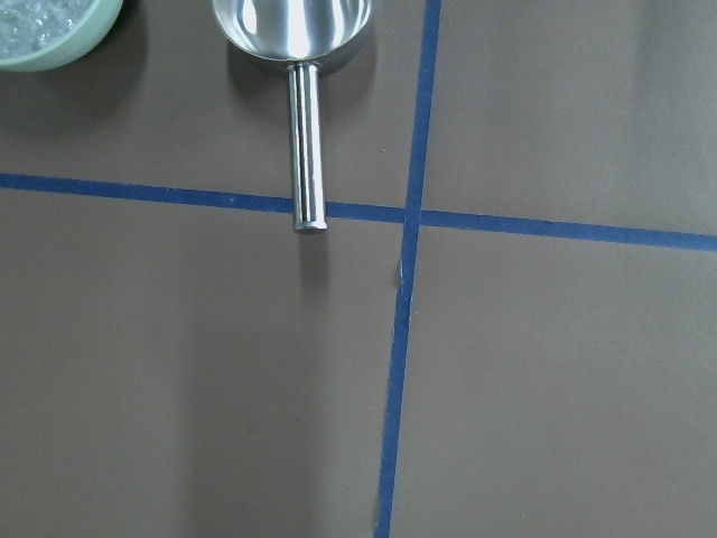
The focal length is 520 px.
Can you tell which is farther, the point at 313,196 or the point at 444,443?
the point at 444,443

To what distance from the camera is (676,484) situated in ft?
1.080

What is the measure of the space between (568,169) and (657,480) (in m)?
0.206

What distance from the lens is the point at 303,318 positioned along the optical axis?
0.337m

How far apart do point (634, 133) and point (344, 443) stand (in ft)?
0.892

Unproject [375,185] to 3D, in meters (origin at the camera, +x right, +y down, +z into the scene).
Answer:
(0.010, -0.053, 0.335)

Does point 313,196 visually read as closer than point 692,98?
Yes

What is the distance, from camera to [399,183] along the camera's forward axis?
0.334 m

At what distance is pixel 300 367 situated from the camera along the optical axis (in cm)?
33.7

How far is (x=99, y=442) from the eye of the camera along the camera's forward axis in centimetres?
34.2

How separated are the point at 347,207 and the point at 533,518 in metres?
0.233

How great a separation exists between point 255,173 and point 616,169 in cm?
23.2

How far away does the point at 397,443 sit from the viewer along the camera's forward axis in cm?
33.5

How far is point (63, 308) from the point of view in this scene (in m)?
0.342

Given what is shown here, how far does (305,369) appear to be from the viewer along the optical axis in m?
0.337

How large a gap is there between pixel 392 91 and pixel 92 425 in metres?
0.295

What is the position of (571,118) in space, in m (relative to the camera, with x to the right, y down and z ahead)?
(0.135, -0.095, 0.331)

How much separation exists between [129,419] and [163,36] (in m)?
0.253

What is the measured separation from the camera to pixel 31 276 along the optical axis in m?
0.343

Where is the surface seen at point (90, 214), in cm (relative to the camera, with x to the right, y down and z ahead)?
(-17.8, -3.5, 34.2)

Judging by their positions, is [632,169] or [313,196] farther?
[632,169]
